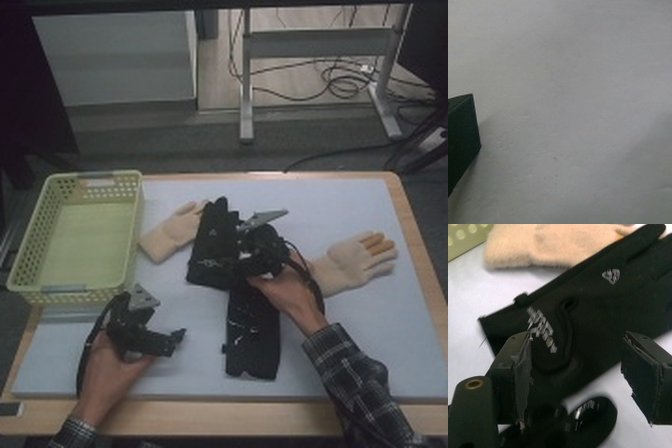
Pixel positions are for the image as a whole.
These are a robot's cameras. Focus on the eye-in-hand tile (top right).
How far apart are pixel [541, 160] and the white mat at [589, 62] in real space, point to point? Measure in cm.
Around 5.1 cm, point to point.
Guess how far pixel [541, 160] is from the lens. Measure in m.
Around 0.096 m.
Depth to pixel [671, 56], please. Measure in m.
Maybe 0.115 m.
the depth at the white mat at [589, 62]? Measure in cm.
11.4 cm, roughly.
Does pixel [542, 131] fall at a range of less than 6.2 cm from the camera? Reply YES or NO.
NO.
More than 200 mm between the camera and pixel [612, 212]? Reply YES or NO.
NO.
